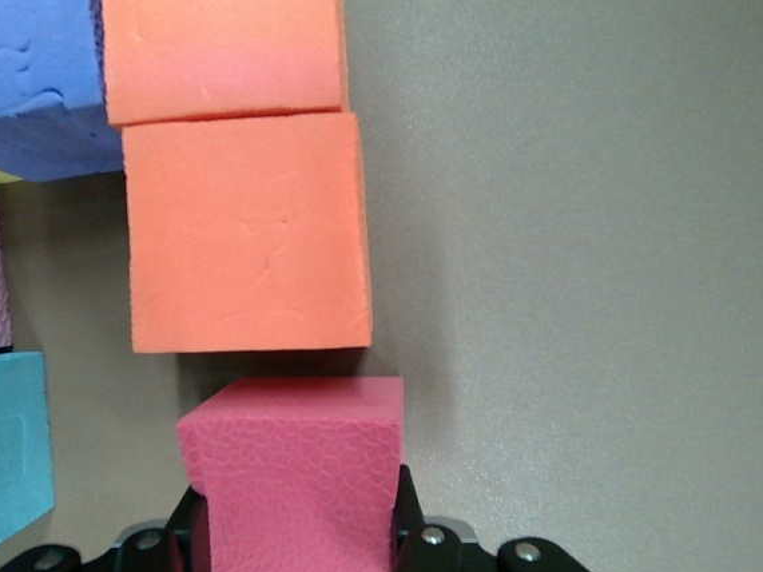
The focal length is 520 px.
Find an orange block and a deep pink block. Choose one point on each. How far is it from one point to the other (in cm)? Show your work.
Orange block: pixel (247, 206), depth ~ 13.0 cm
Deep pink block: pixel (291, 459), depth ~ 12.9 cm
Gap in the image plane ~ 6.4 cm
Depth gap = 13.0 - 12.9 = 0.1 cm
Total distance = sqrt(gap in the image plane**2 + depth gap**2) = sqrt(6.4**2 + 0.1**2) = 6.4 cm
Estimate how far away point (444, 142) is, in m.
0.185
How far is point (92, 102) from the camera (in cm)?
13.6
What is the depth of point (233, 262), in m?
0.130
